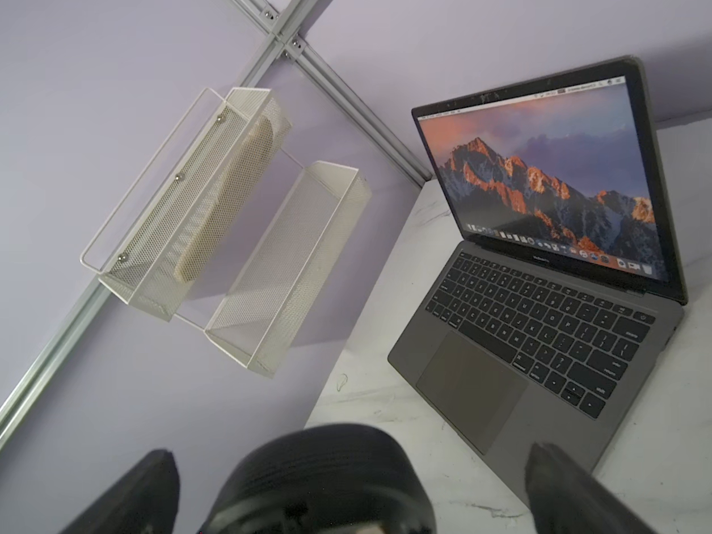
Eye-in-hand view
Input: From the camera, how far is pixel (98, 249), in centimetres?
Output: 55.9 cm
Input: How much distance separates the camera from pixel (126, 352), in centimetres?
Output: 59.0 cm
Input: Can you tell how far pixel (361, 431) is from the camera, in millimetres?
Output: 97 mm
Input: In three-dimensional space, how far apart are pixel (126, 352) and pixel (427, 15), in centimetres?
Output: 64.1 cm
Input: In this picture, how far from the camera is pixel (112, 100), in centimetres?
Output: 55.9 cm
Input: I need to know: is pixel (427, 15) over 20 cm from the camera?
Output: Yep
